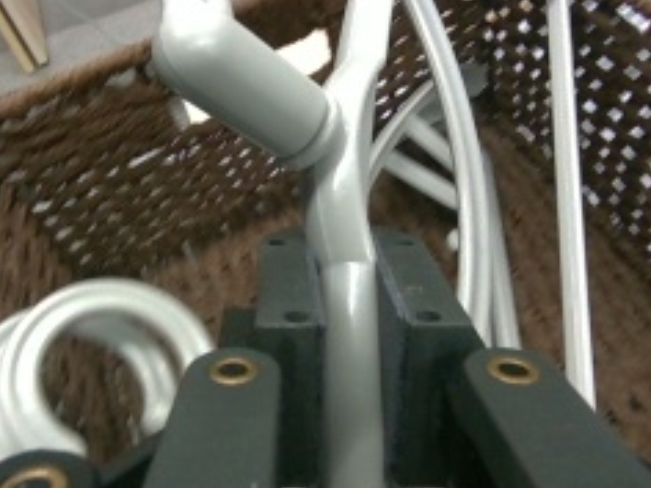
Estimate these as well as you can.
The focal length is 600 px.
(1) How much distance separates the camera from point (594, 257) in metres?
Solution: The range from the camera to point (594, 257) is 0.293 m.
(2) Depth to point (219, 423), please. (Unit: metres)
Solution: The depth of point (219, 423) is 0.063 m.
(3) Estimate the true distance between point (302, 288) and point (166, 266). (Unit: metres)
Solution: As the crow flies, point (302, 288) to point (166, 266) is 0.245 m.
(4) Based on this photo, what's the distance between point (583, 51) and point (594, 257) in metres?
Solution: In the real scene, point (583, 51) and point (594, 257) are separated by 0.097 m, point to point.
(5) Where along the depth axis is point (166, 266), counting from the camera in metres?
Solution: From the lens, point (166, 266) is about 0.320 m away.
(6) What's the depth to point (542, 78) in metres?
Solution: In this image, the depth of point (542, 78) is roughly 0.286 m.
